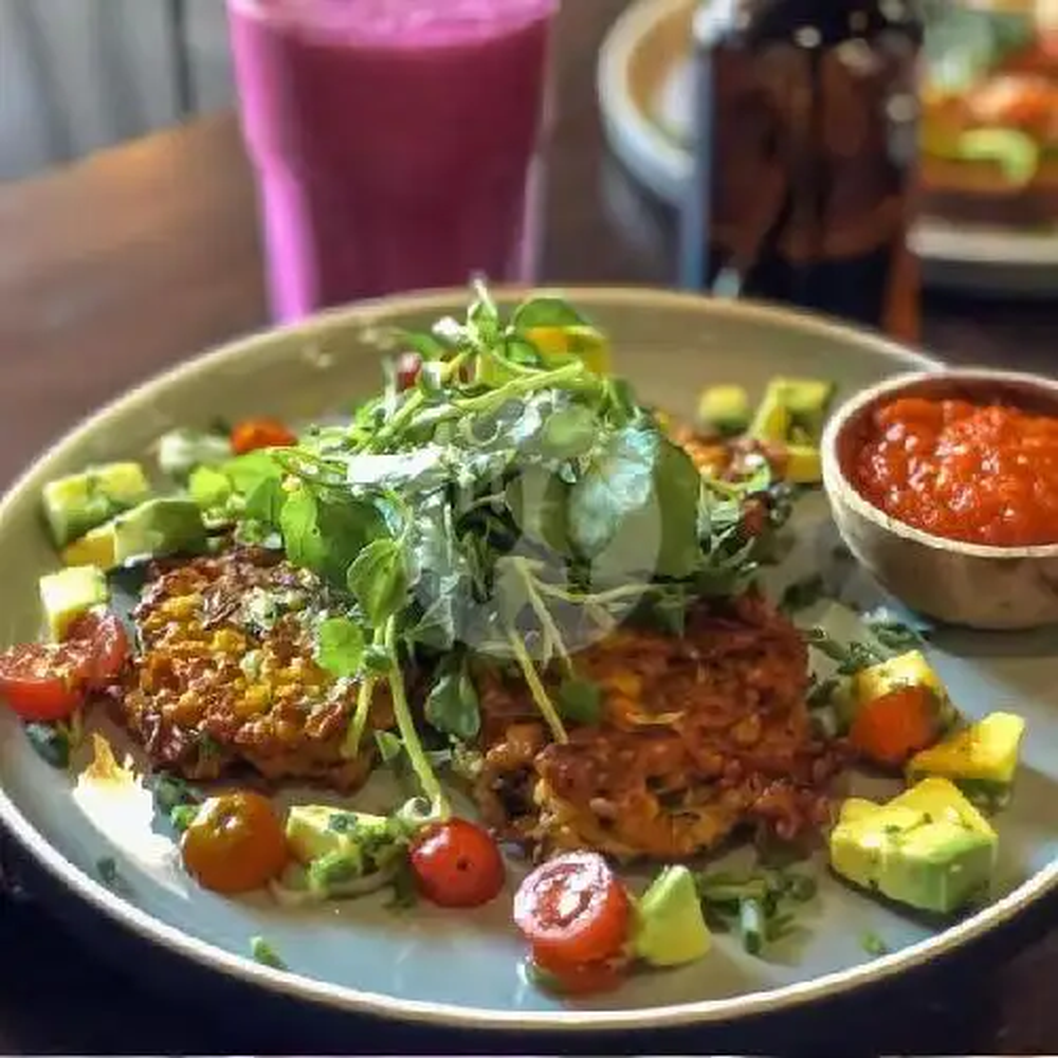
the diced avocado at 917,849 distance from lens (centimeters): 66.2
Euclidean the green leaf at 678,511–the diced avocado at 917,849 (centimeters): 9.7
real distance point 1014,866 to the golden brown fritter at 665,741 (centimeters): 8.3
the fritter crust at 240,673 distance from lens (centimeters): 71.2
point 1014,866 distance from lens (centimeters): 67.7
